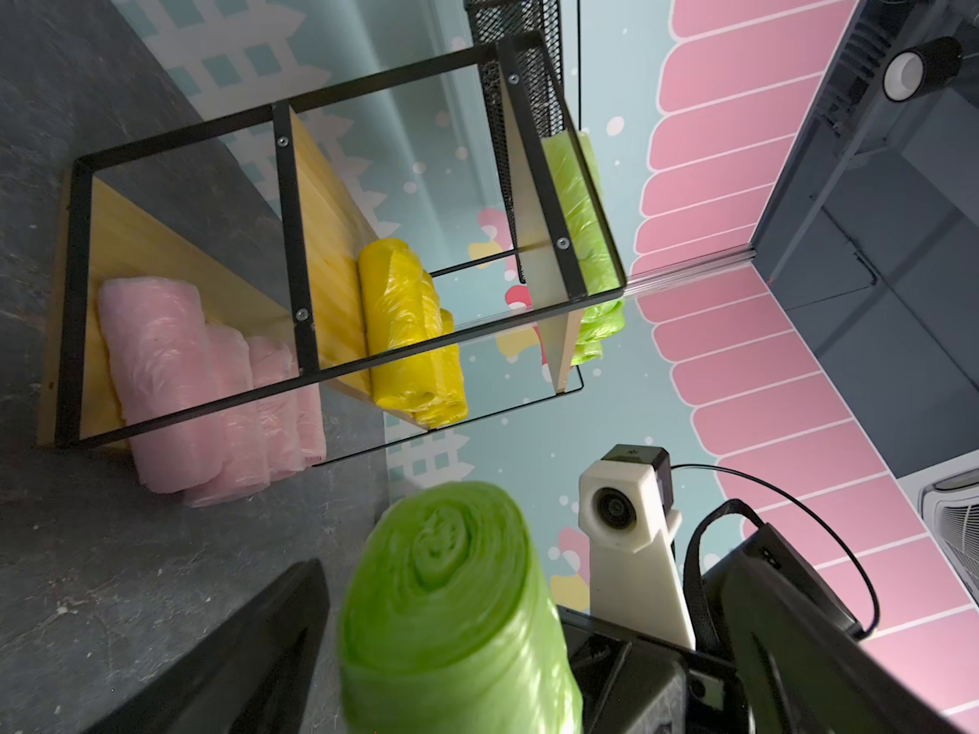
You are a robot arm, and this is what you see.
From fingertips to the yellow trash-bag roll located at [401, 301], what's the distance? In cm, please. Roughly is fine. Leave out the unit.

28

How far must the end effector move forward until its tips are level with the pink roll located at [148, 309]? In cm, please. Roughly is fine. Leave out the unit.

21

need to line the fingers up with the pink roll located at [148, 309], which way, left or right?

left

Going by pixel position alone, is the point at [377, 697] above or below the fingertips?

below

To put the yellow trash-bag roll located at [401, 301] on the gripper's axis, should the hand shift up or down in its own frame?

down

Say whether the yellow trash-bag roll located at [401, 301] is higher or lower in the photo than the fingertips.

higher

